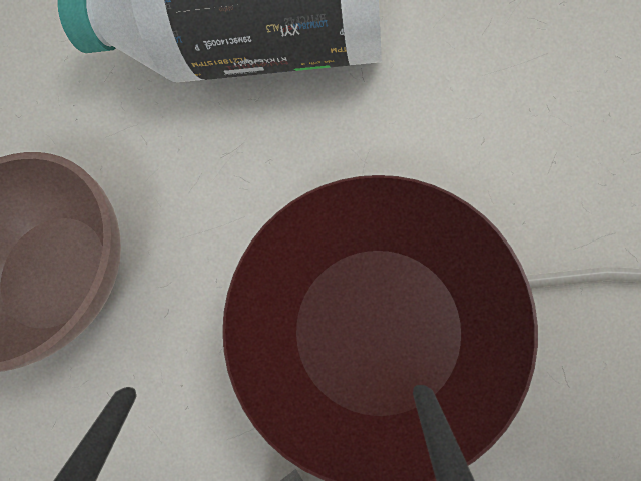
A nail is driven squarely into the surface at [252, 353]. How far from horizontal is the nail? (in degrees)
Around 32°
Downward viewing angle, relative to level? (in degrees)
Around 71°
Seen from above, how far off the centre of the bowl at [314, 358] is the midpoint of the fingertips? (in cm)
Around 3.4 centimeters
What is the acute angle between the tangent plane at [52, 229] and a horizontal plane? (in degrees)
Around 0°
